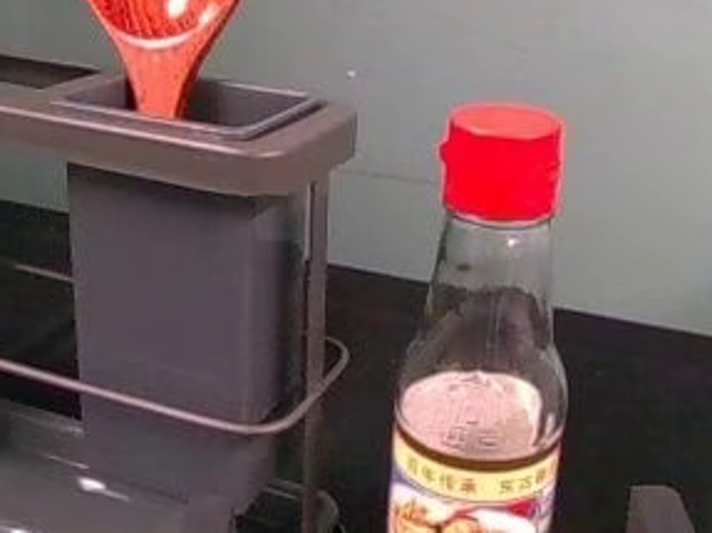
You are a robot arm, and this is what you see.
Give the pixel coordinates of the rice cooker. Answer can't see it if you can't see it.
can't see it
The surface at (517, 83) is how far from the camera? Measure in inches. Reply in plain English.
Looks like 31.5 in.
